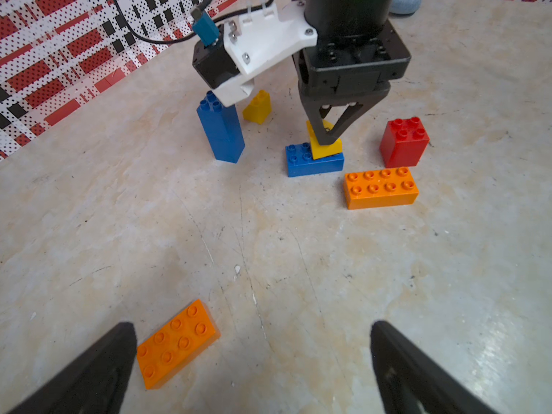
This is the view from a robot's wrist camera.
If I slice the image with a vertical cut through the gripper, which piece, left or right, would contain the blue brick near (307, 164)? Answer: right
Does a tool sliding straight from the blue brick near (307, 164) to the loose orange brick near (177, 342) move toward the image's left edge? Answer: yes
